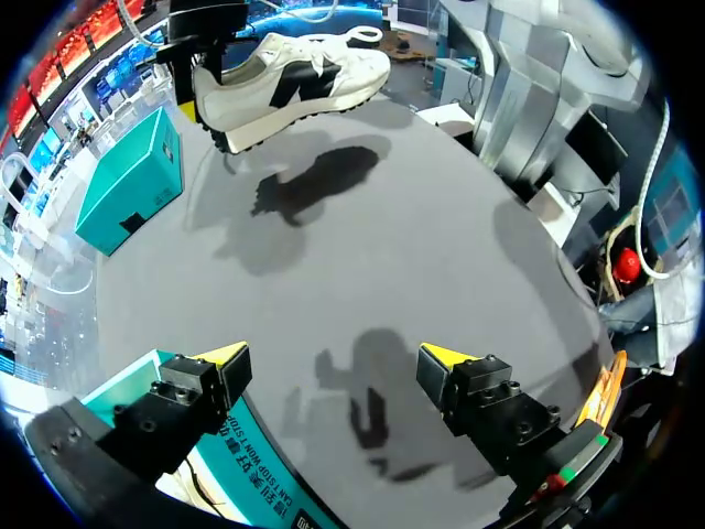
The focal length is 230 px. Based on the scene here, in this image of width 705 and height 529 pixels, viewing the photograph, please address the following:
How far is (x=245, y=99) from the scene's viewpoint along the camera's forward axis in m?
0.197

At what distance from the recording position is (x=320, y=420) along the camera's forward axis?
0.249 m

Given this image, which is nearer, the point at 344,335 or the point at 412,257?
the point at 344,335

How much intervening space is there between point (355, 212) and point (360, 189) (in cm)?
5.2

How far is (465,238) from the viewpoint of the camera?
1.128 ft

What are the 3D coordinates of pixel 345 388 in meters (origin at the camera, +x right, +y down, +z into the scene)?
(0.002, 0.161, 0.267)

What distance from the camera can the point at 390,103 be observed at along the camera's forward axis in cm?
52.8

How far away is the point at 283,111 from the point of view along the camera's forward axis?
0.242 m

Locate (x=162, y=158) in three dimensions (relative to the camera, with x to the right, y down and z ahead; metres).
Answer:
(-0.405, -0.233, 0.364)

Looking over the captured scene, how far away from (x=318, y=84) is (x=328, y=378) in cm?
37.3

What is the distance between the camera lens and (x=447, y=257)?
0.333m

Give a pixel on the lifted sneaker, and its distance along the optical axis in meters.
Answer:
(293, 76), 0.202 meters

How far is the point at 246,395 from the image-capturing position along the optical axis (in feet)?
0.871

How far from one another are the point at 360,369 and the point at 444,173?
380 mm

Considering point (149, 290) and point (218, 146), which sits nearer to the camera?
point (218, 146)

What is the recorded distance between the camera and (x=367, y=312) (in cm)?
30.7

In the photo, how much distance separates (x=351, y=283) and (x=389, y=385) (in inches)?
5.85

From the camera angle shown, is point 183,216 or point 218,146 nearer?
point 218,146
